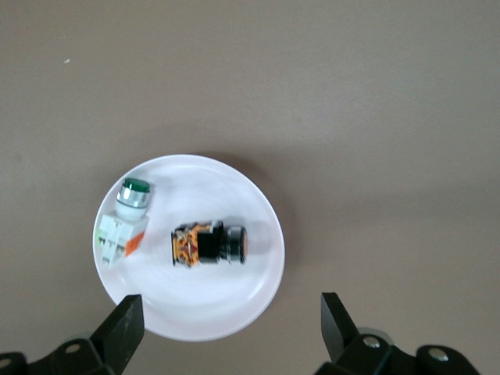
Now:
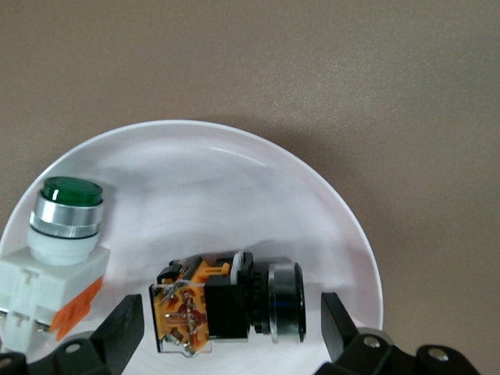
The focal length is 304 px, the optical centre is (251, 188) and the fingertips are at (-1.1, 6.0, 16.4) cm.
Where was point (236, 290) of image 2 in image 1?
[212, 235]
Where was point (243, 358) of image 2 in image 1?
[215, 273]
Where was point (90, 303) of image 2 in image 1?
[138, 243]
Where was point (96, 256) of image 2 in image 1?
[144, 219]
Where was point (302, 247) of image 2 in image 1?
[248, 220]
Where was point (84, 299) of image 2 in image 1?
[136, 240]
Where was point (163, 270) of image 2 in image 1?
[177, 227]
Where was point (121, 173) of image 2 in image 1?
[158, 177]
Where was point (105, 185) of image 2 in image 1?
[150, 183]
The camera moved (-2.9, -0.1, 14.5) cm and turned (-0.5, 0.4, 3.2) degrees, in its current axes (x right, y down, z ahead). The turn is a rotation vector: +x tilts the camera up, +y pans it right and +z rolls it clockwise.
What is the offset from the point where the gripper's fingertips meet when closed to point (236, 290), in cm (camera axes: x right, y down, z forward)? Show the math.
In image 1: (212, 235)
Lens distortion: small
With the camera's turn undone = (212, 235) rotated by (0.5, -0.4, -3.2) degrees = (213, 234)
Shift in y = 234 − 290 = -56 px
Pixels from centre = 234 − 188 = 46 px
Depth = (focal length × move down − pixels from centre × move ahead) / shift = (304 × (-0.1) − 46 × 14.5) / (-56) = (-30.4 − 667) / (-56) = -697.4 / (-56) = 12.5 cm
Right of the camera = (x − centre x) × depth / focal length = (236 − 251) × 12.5 / 304 = -0.6 cm
Down from the camera = (y − centre y) × depth / focal length = (290 − 188) × 12.5 / 304 = 4.2 cm
Offset = (right, down, depth) − fingertips = (-0.6, 4.2, 12.5) − (-1.1, 6.0, 16.4) = (0.5, -1.8, -3.9) cm
Would closing now pinch that exact spot? no
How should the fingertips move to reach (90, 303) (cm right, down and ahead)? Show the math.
In image 1: (138, 243)
Lens distortion: small
With the camera's turn undone = (138, 243) rotated by (0.5, -0.4, -3.2) degrees = (139, 247)
Shift in y = 247 − 303 = -56 px
Pixels from centre = 247 − 188 = 59 px
Depth = (focal length × move down − pixels from centre × move ahead) / shift = (304 × (-0.1) − 59 × 14.5) / (-56) = (-30.4 − 855.5) / (-56) = -885.9 / (-56) = 15.8 cm
Right of the camera ≈ -8.5 cm
Down from the camera ≈ 6.1 cm
Offset = (right, down, depth) − fingertips = (-8.5, 6.1, 15.8) − (-1.1, 6.0, 16.4) = (-7.4, 0.1, -0.6) cm
Would closing now pinch that exact spot? no
